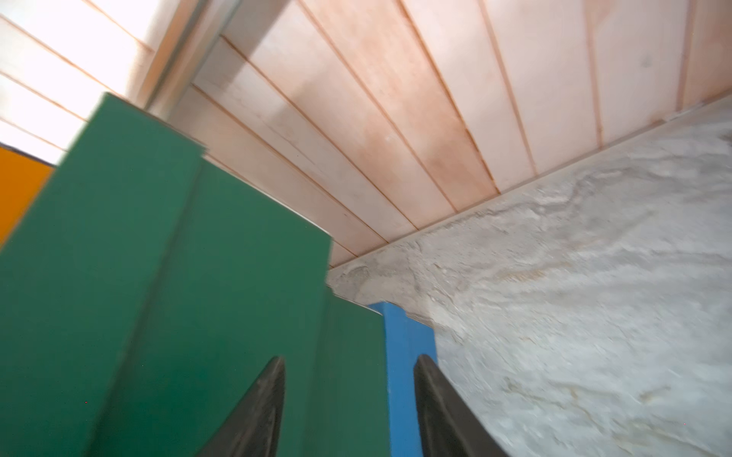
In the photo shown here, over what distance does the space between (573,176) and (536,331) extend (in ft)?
0.592

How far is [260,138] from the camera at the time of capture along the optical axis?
334 millimetres

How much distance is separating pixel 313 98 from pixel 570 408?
386 mm

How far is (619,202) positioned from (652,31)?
0.148 meters

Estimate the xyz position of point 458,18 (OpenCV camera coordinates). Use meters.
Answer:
(0.095, -0.172, 0.226)

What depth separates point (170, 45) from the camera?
8.35 inches

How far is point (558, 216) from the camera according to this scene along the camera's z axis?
1.001 ft

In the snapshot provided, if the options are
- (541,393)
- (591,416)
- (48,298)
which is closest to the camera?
(48,298)

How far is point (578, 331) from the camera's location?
25.5 centimetres

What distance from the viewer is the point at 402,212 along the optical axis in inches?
17.05

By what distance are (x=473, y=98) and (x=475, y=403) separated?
319mm

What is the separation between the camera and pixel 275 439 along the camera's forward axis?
0.269 ft

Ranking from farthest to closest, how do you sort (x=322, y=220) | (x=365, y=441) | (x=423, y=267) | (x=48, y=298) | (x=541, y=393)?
(x=322, y=220)
(x=423, y=267)
(x=541, y=393)
(x=365, y=441)
(x=48, y=298)

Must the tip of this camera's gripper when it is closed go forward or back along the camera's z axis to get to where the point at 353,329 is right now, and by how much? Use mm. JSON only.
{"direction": "forward", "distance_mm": 133}

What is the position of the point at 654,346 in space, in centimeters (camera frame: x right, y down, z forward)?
(26.0, 9.7, 22.0)

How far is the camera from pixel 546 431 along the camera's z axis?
0.795ft

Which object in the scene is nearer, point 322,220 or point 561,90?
point 561,90

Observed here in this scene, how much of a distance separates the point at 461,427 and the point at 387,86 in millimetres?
284

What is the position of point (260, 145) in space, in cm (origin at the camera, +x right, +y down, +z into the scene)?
(-12.3, -10.0, 34.3)

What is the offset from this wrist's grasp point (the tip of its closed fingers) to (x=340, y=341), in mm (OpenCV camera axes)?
(-10, 39, 116)

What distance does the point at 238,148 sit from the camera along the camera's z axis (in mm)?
347

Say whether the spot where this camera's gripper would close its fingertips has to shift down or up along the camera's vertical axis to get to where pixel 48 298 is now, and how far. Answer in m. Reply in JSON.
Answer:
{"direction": "up", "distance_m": 0.025}

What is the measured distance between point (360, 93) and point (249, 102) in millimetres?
128

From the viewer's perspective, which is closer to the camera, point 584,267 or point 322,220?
point 584,267

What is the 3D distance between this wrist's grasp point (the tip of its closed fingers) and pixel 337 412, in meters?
0.118

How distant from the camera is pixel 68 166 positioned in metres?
0.106

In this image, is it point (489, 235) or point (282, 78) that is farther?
point (489, 235)
